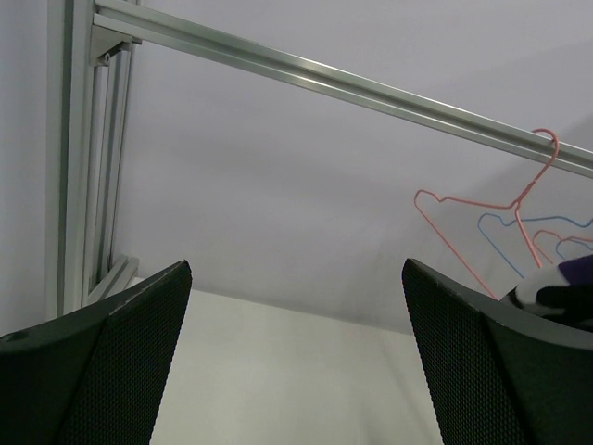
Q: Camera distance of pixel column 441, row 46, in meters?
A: roughly 0.630m
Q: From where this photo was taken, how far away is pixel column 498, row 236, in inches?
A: roughly 32.1in
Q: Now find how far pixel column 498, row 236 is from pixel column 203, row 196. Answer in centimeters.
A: roughly 65.7cm
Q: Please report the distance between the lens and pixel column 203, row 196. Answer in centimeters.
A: roughly 73.9cm
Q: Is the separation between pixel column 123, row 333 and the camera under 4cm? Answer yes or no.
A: no
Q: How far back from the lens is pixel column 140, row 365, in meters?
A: roughly 0.103m
